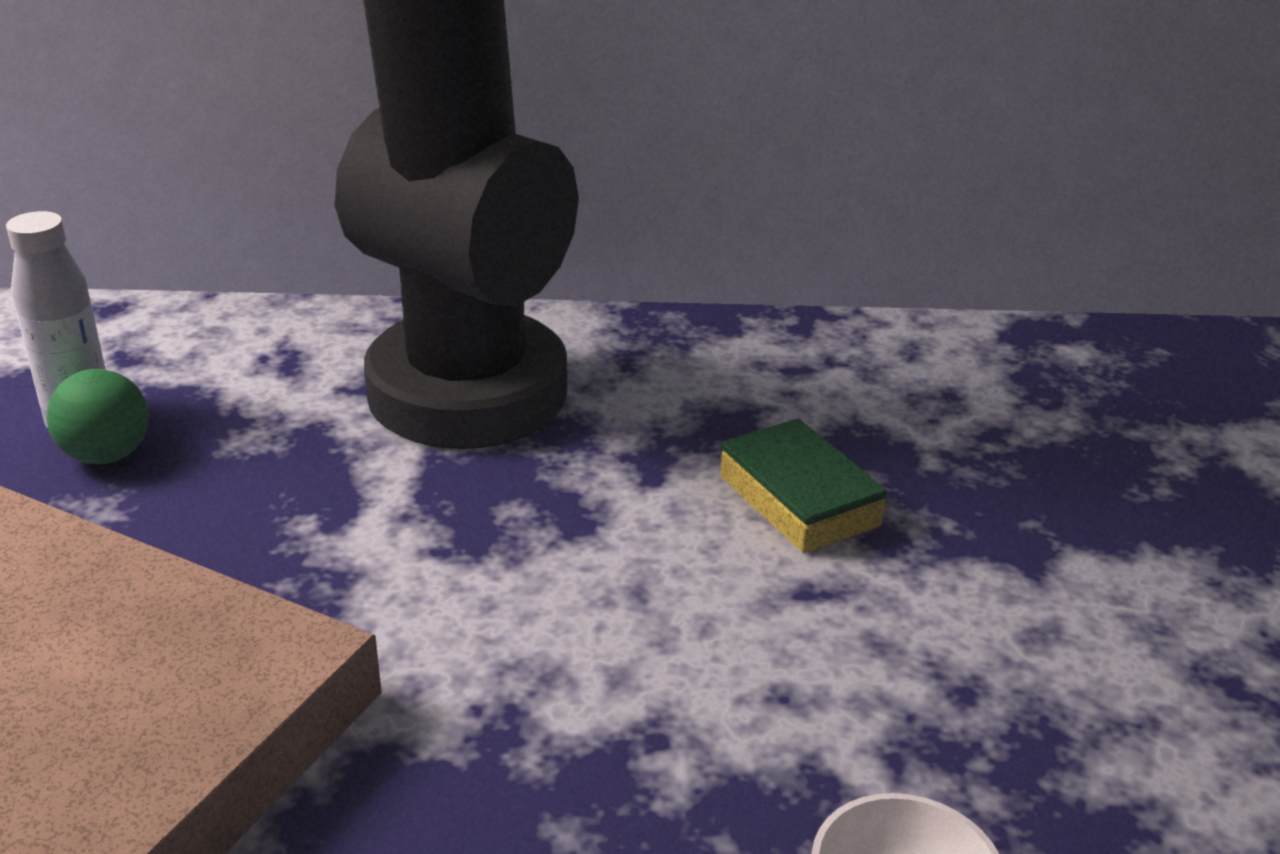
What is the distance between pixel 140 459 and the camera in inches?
32.67

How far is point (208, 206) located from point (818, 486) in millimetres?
495

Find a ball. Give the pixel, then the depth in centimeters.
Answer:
(97,416), 79.0 centimeters

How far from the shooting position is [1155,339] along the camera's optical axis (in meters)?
0.987

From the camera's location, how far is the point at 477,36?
0.733m

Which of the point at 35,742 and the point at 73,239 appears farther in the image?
the point at 73,239

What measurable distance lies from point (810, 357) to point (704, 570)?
25.1 centimetres

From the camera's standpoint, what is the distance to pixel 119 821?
0.549 meters

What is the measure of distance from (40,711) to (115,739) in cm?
4.1

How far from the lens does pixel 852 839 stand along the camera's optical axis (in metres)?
0.585

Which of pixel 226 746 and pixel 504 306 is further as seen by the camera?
pixel 504 306

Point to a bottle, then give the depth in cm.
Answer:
[51,304], 80.4 cm

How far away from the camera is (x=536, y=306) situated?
100.7 centimetres

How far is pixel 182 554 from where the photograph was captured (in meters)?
0.754

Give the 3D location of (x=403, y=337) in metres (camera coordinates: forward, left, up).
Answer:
(0.892, 0.154, 0.058)

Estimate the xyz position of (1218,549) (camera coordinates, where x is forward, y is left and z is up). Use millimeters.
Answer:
(780, -330, -70)

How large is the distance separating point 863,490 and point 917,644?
0.340 feet

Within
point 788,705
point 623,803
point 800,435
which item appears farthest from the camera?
point 800,435

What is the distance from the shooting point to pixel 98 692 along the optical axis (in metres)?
0.609
